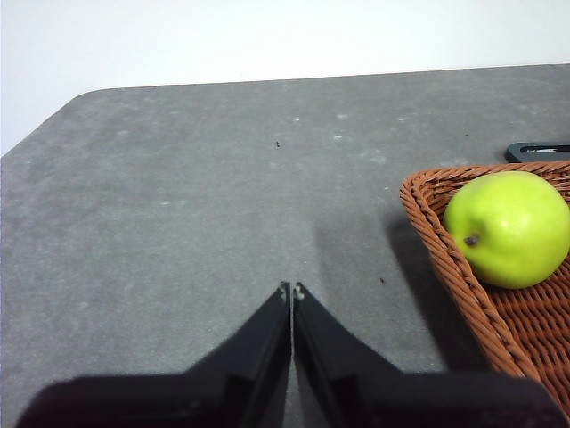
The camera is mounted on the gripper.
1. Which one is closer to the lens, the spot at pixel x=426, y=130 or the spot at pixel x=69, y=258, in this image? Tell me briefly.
The spot at pixel x=69, y=258 is nearer.
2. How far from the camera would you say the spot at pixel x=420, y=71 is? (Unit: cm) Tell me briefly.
It's roughly 74.2cm from the lens.
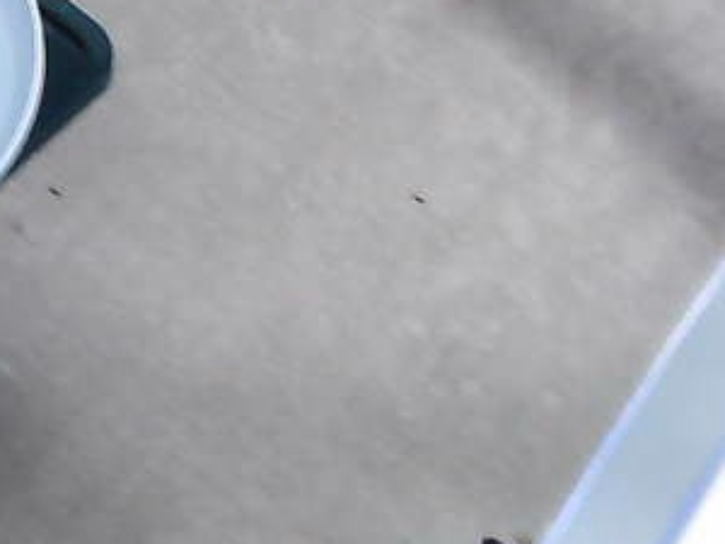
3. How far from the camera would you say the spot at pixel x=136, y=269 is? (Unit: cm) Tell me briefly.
It's roughly 46.6cm from the lens.
